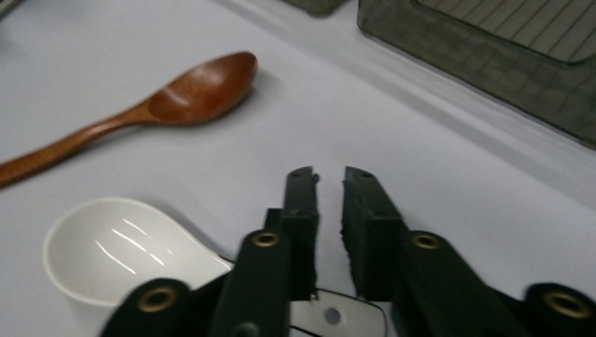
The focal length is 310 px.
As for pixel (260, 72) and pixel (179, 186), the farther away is pixel (260, 72).
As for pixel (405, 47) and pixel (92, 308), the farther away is pixel (405, 47).
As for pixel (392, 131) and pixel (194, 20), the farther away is pixel (194, 20).
